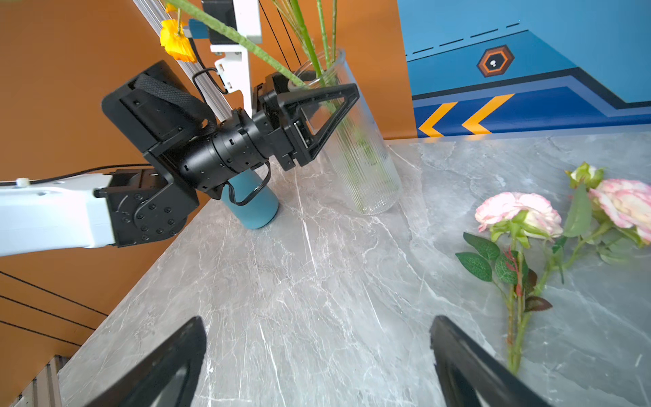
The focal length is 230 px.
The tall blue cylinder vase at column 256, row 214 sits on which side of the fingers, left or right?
left
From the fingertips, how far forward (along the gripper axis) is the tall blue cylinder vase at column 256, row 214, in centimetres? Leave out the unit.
36.3
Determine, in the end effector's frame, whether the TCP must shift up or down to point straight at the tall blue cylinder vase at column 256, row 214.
down
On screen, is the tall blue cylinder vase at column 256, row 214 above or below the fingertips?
above
